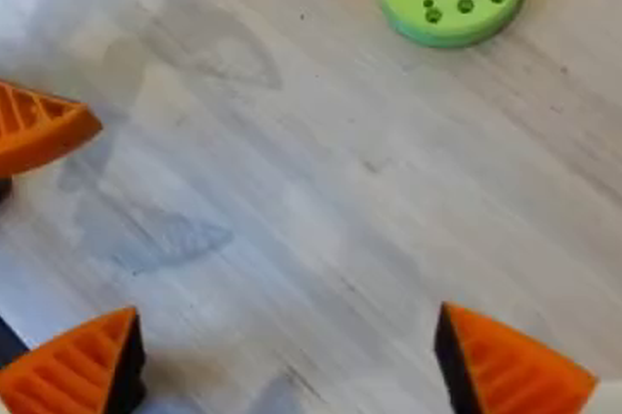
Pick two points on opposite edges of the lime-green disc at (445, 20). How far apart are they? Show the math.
Physical size ≈ 7.0 cm
Edge pixels: (391, 20), (509, 20)
Size in the image = 509 - 391 = 118 px
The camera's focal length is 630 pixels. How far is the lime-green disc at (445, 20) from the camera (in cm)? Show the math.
Depth = focal length * physical size / size in the image = 630 * 7.0 / 118 = 37.4 cm
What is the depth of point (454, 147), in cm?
38.2
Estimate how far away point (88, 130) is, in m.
0.245
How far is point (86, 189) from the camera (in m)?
0.424
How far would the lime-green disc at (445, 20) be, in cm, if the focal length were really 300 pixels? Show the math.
Depth = focal length * physical size / size in the image = 300 * 7.0 / 118 = 17.8 cm
